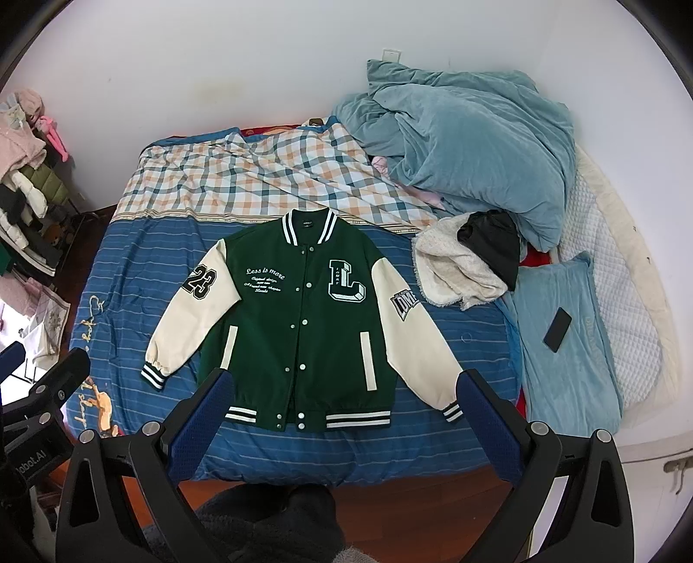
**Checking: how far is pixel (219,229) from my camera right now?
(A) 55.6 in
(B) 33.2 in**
B

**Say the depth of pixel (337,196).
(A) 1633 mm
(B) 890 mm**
B

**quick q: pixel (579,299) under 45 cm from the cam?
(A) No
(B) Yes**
A

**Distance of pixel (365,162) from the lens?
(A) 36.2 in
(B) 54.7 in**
A

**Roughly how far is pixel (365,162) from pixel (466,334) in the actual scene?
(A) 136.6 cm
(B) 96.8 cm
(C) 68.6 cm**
C

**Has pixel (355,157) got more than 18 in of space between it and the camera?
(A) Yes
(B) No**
A

